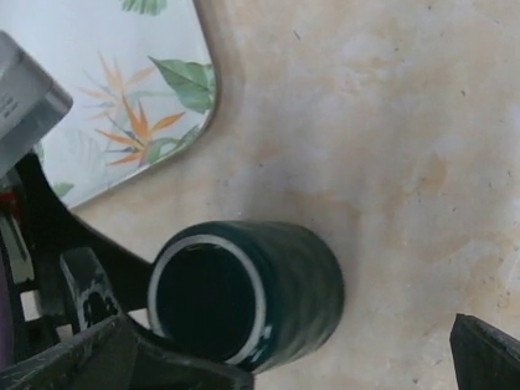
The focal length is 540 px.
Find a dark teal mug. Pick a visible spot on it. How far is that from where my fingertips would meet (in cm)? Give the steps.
Where the fingertips would meet: pixel (291, 325), depth: about 14.9 cm
Dark teal mug: pixel (245, 285), depth: about 26.0 cm
Forward = object depth - fingertip depth = 26.0 - 14.9 = 11.1 cm
Right of the fingertips: about -2.5 cm
Down from the fingertips: about -0.4 cm
Total distance = sqrt(forward^2 + right^2 + down^2) = sqrt(11.1^2 + (-2.5)^2 + (-0.4)^2) = 11.4 cm
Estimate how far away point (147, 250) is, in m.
0.390
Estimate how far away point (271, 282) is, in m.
0.252
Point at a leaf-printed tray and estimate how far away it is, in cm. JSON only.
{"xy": [94, 8], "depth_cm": 40.0}
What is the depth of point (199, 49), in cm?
36.5
